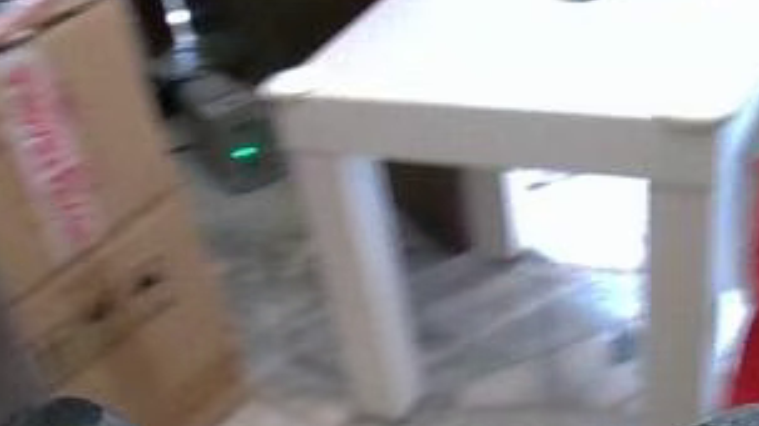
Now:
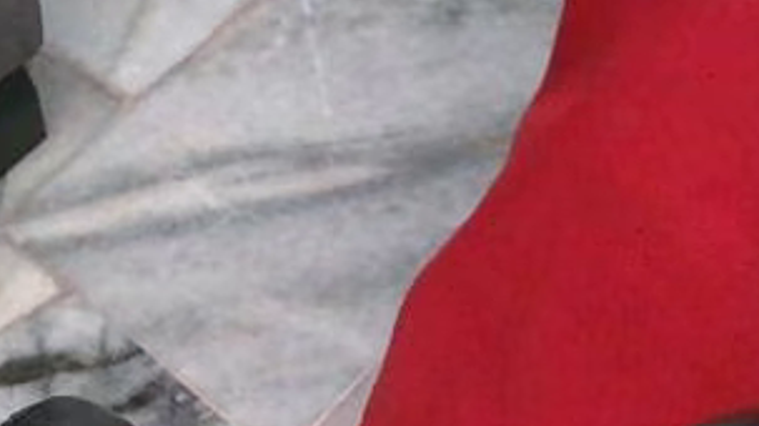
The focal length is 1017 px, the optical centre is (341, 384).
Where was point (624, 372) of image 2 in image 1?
out of view
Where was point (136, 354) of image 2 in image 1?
out of view
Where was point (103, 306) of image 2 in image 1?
out of view
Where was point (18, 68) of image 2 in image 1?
out of view
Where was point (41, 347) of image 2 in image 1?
out of view
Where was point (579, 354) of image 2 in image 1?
out of view
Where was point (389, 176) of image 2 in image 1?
out of view
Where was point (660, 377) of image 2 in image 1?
out of view
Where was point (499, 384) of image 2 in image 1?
out of view
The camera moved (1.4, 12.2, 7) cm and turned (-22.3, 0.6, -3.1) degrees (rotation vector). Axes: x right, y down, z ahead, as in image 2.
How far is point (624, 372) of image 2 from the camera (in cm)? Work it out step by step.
Match in image 1: out of view, so can't triangulate
Estimated depth: about 32.9 cm
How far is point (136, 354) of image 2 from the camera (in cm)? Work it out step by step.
Match in image 1: out of view, so can't triangulate
Estimated depth: about 65.3 cm
